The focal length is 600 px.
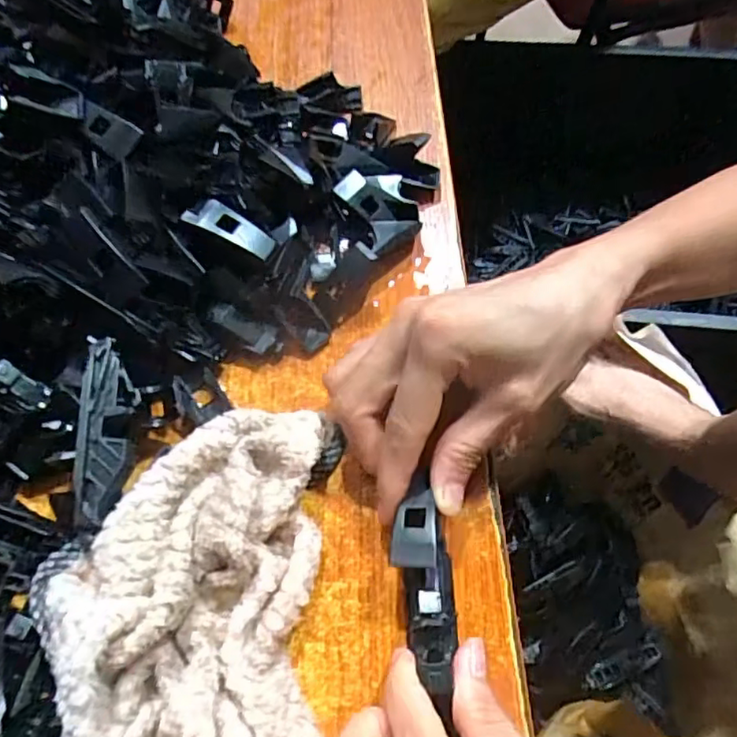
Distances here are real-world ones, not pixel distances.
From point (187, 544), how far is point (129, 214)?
0.142 metres

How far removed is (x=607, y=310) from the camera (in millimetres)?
234

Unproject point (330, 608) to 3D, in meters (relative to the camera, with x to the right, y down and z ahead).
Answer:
(-0.015, 0.095, 0.244)

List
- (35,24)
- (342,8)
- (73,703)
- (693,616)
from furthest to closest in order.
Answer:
(693,616) → (342,8) → (35,24) → (73,703)

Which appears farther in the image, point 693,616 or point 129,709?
point 693,616

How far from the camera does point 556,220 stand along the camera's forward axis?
0.915 metres

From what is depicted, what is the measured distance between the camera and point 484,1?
63.1cm

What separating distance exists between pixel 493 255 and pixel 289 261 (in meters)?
0.646

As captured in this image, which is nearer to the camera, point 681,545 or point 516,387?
point 516,387

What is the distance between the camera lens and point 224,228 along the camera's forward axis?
0.869 feet

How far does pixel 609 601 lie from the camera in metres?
0.610

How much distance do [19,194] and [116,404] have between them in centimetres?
10.9

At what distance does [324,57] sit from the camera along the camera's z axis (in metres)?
0.372

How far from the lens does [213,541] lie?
0.736ft

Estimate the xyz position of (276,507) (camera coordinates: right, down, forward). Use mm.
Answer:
(-36, 54, 242)

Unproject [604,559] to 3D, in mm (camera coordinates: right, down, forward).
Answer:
(243, 195, 617)

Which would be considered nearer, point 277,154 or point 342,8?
point 277,154

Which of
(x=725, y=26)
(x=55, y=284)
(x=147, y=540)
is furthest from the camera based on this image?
(x=725, y=26)

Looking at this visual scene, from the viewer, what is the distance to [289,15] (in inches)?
15.19

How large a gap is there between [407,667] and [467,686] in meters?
0.022

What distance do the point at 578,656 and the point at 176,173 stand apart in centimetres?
57.2

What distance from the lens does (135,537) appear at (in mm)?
230

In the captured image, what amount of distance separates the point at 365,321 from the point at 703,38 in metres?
0.864
